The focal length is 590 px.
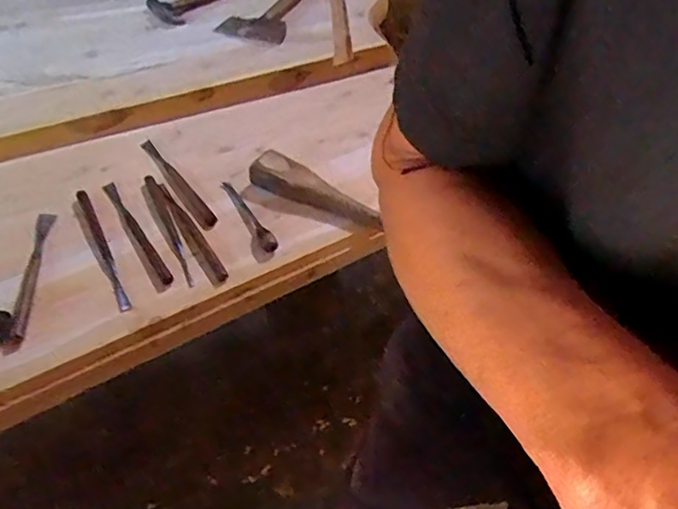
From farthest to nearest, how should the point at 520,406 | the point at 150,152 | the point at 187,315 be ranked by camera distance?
the point at 150,152 → the point at 187,315 → the point at 520,406

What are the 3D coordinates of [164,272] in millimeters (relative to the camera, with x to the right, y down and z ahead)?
(-274, 29, 957)

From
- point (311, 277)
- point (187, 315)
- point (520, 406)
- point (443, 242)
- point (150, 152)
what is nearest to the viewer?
point (520, 406)

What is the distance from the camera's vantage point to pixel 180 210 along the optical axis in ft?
3.43

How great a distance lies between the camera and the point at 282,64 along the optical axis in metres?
1.41

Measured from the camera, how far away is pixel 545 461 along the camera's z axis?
7.90 inches

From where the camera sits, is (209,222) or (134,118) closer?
(209,222)

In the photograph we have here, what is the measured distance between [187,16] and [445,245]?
1416 millimetres

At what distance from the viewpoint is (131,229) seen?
3.353 feet

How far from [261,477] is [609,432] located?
4.071 ft

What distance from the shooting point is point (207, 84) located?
131.9cm

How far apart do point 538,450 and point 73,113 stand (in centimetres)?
125.8

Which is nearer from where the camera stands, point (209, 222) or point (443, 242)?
point (443, 242)

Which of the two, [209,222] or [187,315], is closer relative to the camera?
[187,315]

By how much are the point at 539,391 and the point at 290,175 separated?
86.0 cm

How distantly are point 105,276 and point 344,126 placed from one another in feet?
1.83

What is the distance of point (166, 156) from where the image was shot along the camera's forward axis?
113.8 cm

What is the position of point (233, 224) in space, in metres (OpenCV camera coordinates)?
(-0.177, -0.050, 1.025)

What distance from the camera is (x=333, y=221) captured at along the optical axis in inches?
40.31

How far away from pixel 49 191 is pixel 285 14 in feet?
2.54

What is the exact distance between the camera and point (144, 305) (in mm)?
921

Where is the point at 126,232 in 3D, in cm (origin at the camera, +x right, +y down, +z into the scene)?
(-35.4, -3.7, 102.0)

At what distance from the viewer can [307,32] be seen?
5.045 feet
